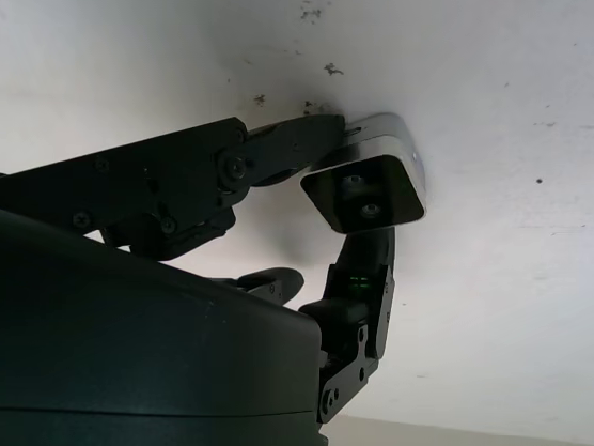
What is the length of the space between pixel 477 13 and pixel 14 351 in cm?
14.0

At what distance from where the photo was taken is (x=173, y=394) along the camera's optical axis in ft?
0.208

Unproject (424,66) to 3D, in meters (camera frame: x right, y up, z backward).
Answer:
(0.043, 0.053, -0.142)

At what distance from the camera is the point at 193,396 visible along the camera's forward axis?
2.61 inches

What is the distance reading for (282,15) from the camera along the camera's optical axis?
0.440 feet

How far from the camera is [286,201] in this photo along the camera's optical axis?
21.1 cm

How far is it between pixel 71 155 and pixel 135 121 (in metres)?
0.050

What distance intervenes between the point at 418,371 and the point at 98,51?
0.345 meters

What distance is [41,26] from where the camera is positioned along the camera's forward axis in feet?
0.491

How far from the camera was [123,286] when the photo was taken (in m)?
0.058

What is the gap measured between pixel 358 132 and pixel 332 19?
3.8cm

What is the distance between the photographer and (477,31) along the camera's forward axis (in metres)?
0.130

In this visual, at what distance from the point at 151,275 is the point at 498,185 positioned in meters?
0.162

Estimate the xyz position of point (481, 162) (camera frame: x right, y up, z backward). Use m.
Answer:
(0.075, 0.025, -0.171)

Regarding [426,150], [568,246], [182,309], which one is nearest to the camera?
[182,309]

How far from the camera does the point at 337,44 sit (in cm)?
14.0

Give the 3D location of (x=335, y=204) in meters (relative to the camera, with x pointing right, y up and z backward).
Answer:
(0.014, 0.007, -0.153)

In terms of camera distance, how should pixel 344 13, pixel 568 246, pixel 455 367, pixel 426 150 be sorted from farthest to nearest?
pixel 455 367 → pixel 568 246 → pixel 426 150 → pixel 344 13

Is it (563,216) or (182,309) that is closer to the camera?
(182,309)

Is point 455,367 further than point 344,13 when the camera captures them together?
Yes

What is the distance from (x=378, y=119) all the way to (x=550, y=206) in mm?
93

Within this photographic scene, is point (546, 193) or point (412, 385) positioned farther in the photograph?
point (412, 385)

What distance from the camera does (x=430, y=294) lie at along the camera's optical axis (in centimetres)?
26.3
